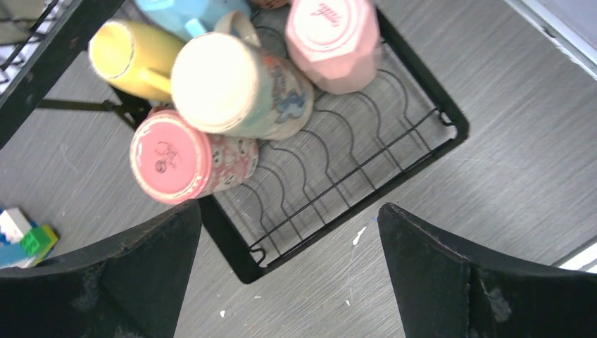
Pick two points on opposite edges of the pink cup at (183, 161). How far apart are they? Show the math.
True span ≈ 11.7 cm
Edge pixels: (131, 143), (241, 182)
Span in the image = sqrt((241 - 131)^2 + (182 - 143)^2) = 117 px
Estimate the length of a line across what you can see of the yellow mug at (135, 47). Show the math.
True span ≈ 6.9 cm
Edge pixels: (125, 91), (141, 23)
Span in the image = sqrt((141 - 125)^2 + (91 - 23)^2) = 70 px
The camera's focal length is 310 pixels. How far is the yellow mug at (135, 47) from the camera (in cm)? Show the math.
Distance = focal length * true span / span in the image = 310 * 6.9 / 70 = 30.6 cm
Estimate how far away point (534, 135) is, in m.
0.313
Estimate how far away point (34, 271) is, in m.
0.064
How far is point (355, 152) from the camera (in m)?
0.354
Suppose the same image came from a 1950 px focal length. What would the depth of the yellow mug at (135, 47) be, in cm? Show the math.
Distance = focal length * true span / span in the image = 1950 * 6.9 / 70 = 192.2 cm
